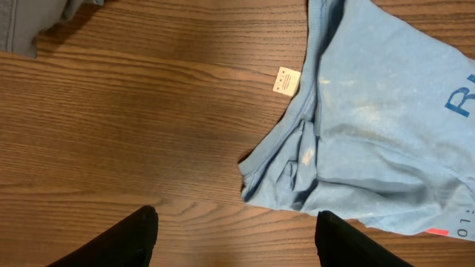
<question>To open up space between the gripper and the fabric at x=388, y=125, which way should the gripper move sideways?</question>
<answer>left</answer>
<question>Considering the location of the fabric at x=388, y=125, what displacement along the camera's left/right, up/down and forward/back would the small white tag at x=287, y=80 need to reach it? [cm] A rough figure will do.</question>
<answer>right 12, then down 5, then forward 2</answer>
